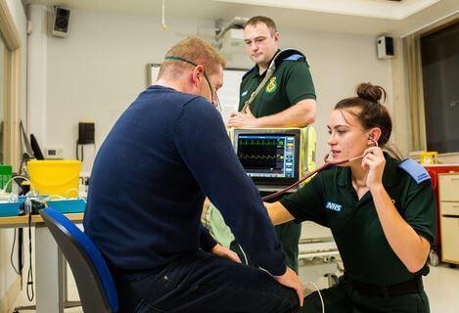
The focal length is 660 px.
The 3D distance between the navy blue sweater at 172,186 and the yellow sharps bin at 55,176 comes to 1.34 meters.
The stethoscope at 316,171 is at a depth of 2.68 meters.
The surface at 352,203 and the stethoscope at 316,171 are 0.22 meters apart.
